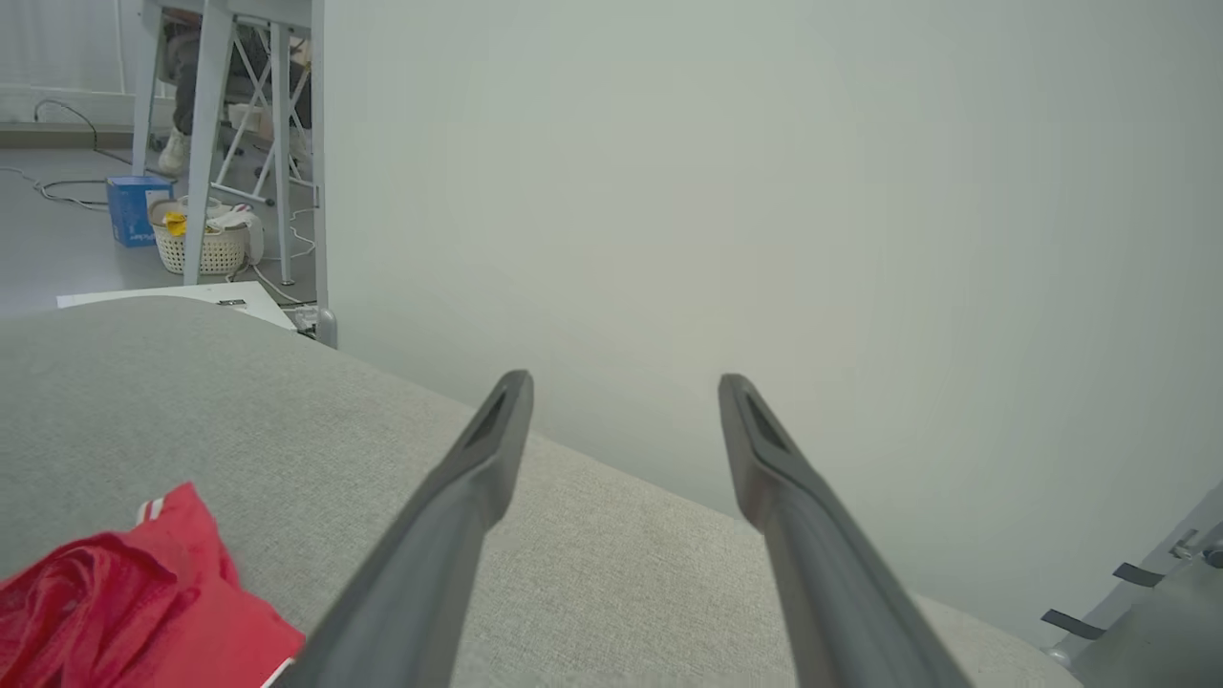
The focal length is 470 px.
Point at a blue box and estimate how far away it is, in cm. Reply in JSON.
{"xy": [134, 192], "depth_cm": 115.7}
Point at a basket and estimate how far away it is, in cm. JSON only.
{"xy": [223, 254], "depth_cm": 114.5}
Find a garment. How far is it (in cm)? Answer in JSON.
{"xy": [129, 612], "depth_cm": 18.3}
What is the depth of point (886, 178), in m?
0.428
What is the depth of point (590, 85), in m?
0.501
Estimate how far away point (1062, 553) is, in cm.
47.6
